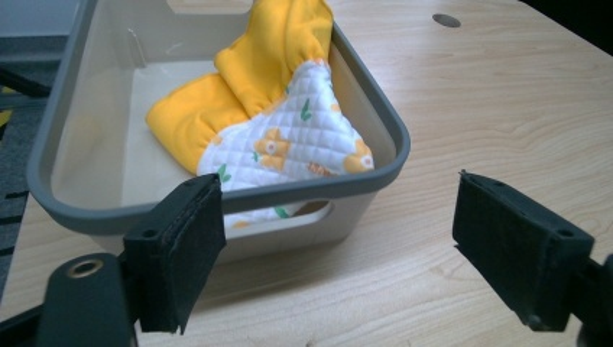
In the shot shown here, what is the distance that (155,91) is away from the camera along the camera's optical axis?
0.311 m

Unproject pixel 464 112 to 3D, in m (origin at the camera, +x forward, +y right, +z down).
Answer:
(0.366, 0.185, -0.072)

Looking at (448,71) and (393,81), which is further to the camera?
(448,71)

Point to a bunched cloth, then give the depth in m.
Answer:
(275, 123), 0.230 m

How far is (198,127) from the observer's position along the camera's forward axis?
24.0cm

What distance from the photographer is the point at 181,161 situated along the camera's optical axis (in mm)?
240

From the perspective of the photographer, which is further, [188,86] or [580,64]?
[580,64]

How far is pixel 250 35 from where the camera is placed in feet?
0.847

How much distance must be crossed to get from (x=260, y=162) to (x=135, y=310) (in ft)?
0.546

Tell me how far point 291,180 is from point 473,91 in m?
0.308

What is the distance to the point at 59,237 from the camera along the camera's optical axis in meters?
0.211

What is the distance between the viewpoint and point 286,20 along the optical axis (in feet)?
0.767

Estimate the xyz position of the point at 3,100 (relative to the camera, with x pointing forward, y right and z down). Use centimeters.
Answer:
(107.9, -104.8, -25.3)

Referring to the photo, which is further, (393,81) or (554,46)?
(554,46)

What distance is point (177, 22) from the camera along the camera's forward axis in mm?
320

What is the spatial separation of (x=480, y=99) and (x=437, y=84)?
0.182 ft

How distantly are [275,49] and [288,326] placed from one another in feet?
0.630

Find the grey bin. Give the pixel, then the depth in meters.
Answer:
(391, 136), 0.198 meters

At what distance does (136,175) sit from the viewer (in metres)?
0.247
